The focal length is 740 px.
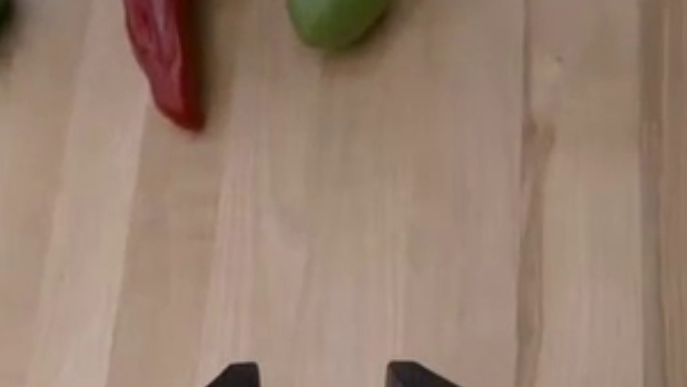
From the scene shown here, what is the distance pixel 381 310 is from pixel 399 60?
12.3cm

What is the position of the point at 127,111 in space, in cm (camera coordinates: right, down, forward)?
(-11.7, -4.4, 39.7)

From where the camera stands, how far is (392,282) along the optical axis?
33.4 cm

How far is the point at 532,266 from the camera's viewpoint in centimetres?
32.4

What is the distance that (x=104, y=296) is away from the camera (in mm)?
360

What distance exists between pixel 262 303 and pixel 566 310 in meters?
0.132

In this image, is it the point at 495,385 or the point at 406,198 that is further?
the point at 406,198

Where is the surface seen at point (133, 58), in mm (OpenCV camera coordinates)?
(-116, -74, 408)

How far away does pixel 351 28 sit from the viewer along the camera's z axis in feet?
1.179

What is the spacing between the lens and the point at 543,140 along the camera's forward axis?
1.128 feet

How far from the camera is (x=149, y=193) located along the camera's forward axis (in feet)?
1.233

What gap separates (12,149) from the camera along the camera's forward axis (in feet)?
1.327

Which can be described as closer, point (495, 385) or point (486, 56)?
point (495, 385)

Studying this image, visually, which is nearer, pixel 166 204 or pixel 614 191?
pixel 614 191

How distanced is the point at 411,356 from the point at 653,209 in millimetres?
116

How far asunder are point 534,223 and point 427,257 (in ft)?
0.156

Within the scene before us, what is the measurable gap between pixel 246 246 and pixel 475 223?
10.6cm

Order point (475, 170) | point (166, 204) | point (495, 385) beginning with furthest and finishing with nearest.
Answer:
point (166, 204) → point (475, 170) → point (495, 385)

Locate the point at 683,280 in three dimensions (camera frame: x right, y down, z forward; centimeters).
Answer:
(13.5, 3.6, 31.1)

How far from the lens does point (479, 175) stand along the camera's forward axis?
1.128 ft

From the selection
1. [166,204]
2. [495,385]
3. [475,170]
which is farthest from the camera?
[166,204]

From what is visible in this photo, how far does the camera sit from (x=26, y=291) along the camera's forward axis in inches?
14.60

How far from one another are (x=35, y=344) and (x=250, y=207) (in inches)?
5.18
